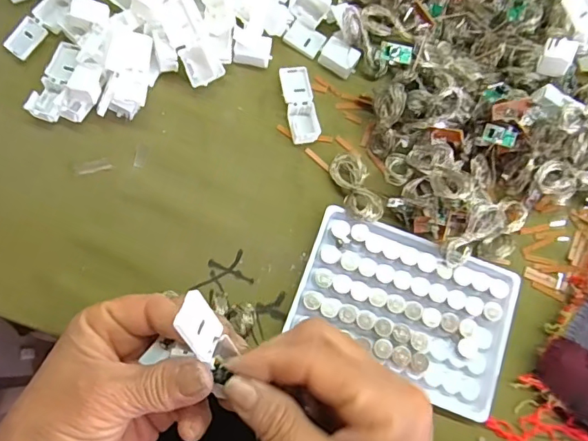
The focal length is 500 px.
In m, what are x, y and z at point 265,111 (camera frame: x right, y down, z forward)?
(-0.020, -0.075, 0.344)

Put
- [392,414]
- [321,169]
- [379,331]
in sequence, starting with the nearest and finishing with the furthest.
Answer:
1. [392,414]
2. [379,331]
3. [321,169]

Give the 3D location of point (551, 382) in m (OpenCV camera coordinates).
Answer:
(0.153, 0.097, 0.307)

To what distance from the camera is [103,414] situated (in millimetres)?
212

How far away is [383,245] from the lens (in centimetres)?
31.9

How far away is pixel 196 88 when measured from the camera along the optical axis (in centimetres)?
34.0

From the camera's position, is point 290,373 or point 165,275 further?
point 165,275

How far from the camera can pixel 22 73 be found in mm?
330

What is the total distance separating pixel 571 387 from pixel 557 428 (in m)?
0.028

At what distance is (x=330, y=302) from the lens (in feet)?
1.006

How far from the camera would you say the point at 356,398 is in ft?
0.645

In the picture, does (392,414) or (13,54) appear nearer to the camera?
(392,414)

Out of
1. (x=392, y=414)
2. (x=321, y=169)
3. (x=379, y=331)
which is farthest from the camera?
(x=321, y=169)

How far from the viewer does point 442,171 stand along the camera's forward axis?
30.5 centimetres

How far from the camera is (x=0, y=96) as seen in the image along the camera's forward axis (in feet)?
1.067

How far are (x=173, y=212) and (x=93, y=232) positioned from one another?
0.051m

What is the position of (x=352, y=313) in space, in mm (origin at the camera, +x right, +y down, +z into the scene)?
(35, 57, 305)

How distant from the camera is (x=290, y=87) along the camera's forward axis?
0.344 m

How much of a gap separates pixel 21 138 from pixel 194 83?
11.9cm

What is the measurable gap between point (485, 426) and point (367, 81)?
0.783ft

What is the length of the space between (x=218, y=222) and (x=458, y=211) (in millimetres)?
156

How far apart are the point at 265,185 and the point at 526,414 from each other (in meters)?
0.213

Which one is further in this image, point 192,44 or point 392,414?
point 192,44
